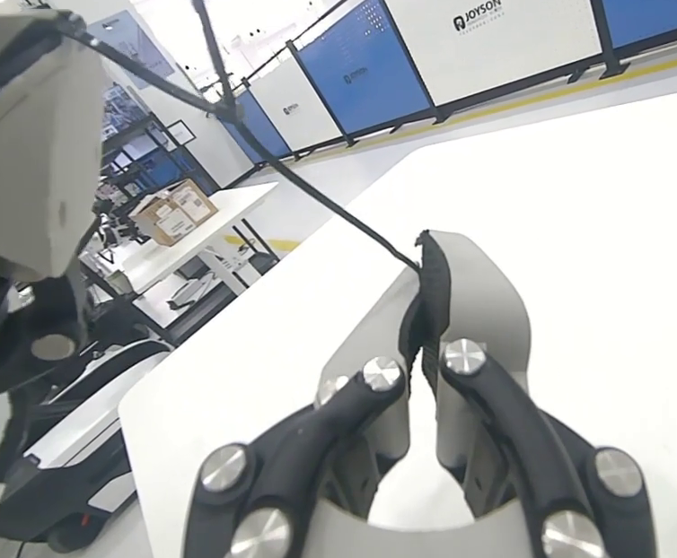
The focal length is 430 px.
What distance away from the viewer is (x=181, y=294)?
8.827ft

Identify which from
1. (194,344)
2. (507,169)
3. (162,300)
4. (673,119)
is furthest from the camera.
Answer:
(162,300)

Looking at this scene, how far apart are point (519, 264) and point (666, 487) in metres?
0.184

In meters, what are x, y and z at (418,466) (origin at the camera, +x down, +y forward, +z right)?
(0.104, 0.222, 0.047)

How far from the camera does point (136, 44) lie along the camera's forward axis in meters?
4.815

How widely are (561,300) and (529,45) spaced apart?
98.82 inches

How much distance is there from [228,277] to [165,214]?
12.36 inches

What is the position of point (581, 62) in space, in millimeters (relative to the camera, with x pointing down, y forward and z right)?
(-1215, 1969, 1355)

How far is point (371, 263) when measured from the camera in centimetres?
45.0

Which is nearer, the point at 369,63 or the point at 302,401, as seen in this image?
the point at 302,401

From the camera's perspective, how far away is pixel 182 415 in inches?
17.18

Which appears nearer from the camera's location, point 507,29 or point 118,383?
point 118,383

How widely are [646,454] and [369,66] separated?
3.443 metres

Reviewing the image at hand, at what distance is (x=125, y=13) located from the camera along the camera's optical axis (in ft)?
15.476

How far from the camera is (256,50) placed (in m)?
5.785

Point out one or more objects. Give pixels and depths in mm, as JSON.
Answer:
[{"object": "white desk", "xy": [245, 197], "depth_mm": 1657}]

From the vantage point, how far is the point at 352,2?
9.284 ft

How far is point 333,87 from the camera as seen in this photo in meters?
3.589
